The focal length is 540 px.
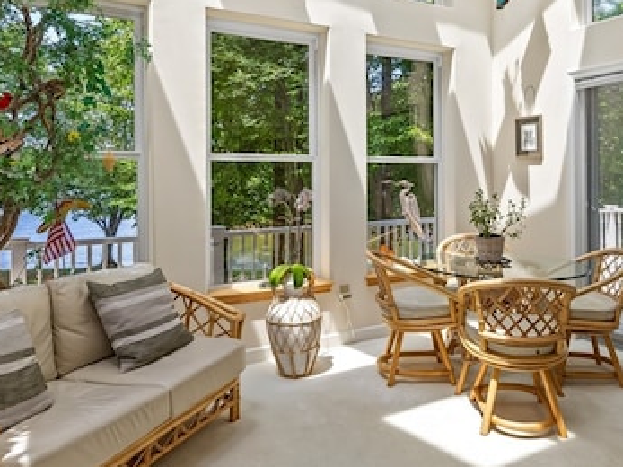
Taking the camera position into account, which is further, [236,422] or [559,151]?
[559,151]

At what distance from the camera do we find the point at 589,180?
4.10 metres

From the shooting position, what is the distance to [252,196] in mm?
4074

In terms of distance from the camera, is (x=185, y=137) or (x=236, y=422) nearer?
(x=236, y=422)

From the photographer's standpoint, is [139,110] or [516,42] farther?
[516,42]

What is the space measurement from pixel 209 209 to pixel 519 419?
2.35m

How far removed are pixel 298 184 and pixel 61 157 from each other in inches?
72.8

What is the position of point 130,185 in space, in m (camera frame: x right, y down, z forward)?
(-1.16, -0.33, 3.65)

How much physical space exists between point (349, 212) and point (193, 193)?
1232mm

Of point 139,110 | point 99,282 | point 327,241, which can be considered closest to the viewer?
point 99,282

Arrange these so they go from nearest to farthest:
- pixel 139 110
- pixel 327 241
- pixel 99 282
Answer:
pixel 99 282 → pixel 139 110 → pixel 327 241

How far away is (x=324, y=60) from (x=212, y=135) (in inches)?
41.2

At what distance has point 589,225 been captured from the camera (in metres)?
4.14

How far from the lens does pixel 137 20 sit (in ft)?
11.7

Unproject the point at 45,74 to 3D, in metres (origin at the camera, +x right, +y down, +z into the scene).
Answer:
(-1.42, -0.87, 3.00)

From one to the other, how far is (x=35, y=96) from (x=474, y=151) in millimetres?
3511

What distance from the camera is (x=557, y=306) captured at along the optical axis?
8.64 feet

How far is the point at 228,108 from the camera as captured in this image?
3931 millimetres

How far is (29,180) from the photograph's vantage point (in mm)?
2680

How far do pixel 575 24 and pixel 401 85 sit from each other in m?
1.48

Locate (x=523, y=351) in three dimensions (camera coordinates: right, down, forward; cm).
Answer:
(107, 58, 272)

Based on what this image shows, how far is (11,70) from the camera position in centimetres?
275

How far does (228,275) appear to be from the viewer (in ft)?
13.4
